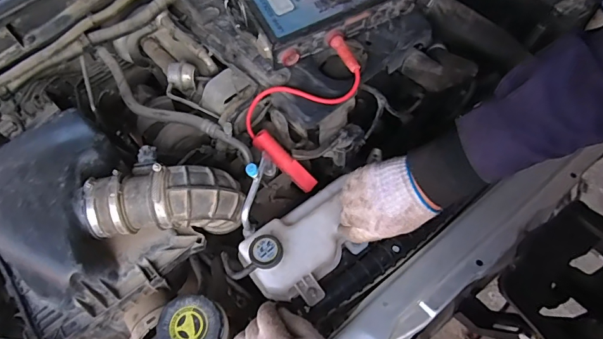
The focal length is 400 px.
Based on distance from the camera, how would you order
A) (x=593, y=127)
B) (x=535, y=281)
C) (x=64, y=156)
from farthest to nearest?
(x=535, y=281) > (x=64, y=156) > (x=593, y=127)

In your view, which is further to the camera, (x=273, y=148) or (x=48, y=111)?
(x=48, y=111)

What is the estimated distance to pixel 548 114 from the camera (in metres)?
0.41

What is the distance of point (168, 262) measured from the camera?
612mm

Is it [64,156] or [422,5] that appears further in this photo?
[422,5]

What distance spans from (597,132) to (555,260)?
326 mm

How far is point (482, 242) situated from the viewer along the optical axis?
1.940 feet

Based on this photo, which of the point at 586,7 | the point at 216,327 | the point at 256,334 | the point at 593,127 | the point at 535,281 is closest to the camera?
the point at 593,127

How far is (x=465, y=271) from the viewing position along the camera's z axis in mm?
574

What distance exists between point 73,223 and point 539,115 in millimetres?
582

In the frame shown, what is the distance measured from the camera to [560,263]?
0.66 m

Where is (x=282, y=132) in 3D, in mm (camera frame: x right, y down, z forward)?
(-36, -67, 737)

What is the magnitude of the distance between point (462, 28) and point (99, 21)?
69.9cm

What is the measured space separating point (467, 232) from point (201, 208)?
1.255ft

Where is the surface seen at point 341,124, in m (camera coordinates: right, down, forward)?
(0.068, -0.078, 0.715)

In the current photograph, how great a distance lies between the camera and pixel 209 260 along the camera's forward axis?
2.848 ft

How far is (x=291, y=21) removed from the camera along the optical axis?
675 mm

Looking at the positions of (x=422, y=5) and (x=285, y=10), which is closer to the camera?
(x=285, y=10)

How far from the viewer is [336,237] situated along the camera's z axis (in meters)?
0.62

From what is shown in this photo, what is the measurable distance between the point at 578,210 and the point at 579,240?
46 millimetres

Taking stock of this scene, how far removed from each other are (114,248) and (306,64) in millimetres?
442

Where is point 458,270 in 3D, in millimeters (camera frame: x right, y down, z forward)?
(215, 141, 574)

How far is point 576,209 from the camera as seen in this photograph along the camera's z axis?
2.123 ft
